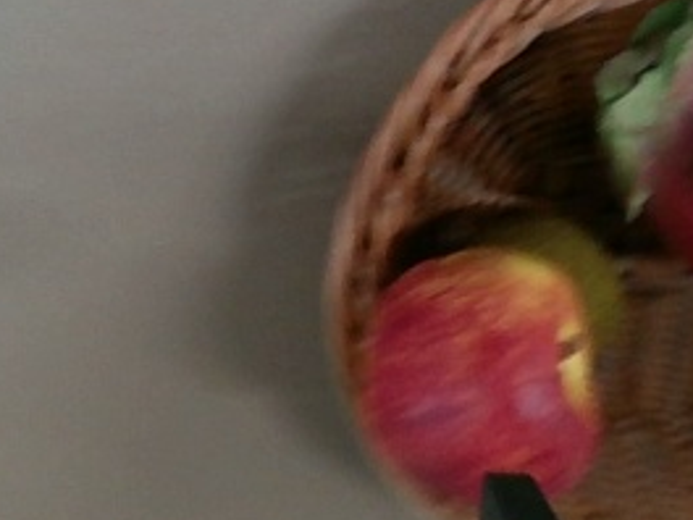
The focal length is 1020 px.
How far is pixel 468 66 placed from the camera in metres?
0.302

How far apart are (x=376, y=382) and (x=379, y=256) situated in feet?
0.144

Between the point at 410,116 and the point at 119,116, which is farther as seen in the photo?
the point at 119,116

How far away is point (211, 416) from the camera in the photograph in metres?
0.411

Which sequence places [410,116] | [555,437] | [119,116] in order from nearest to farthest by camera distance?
[555,437] < [410,116] < [119,116]

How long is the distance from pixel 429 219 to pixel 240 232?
7.4 centimetres

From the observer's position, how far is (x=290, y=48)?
35.6 centimetres

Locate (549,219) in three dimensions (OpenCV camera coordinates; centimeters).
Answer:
(6.7, -1.5, 35.1)

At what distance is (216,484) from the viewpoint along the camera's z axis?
0.424 meters

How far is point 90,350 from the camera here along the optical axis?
1.279 feet

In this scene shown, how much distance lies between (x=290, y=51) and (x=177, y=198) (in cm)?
6.8

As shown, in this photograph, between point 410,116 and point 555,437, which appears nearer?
point 555,437

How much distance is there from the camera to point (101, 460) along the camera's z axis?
1.344 ft

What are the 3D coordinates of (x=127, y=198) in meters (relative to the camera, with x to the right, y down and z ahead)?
(-0.081, -0.023, 0.368)

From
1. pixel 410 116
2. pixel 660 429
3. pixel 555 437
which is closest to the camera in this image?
pixel 555 437

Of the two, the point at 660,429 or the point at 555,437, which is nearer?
the point at 555,437

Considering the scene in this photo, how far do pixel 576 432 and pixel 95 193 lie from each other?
0.185 metres

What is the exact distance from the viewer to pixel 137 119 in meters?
0.357

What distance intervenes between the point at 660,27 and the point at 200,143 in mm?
160

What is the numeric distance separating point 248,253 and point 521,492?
9.71 inches

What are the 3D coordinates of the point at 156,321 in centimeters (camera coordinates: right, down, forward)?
(-7.3, 2.3, 39.0)

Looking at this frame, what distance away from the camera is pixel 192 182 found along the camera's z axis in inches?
14.57

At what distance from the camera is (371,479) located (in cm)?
43.6
